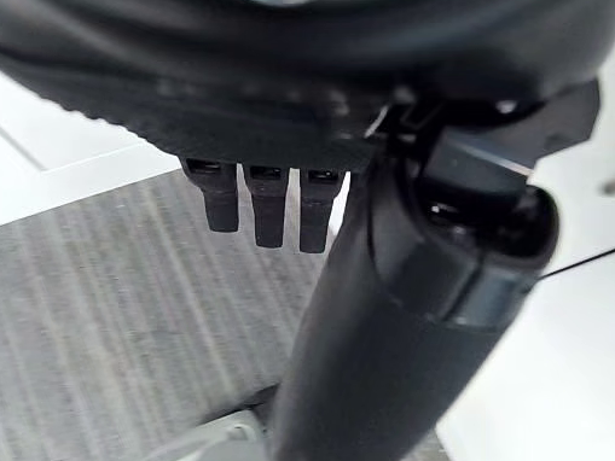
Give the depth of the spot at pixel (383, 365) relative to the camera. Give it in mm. 61
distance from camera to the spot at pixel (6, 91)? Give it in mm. 485
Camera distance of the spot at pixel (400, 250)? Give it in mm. 54
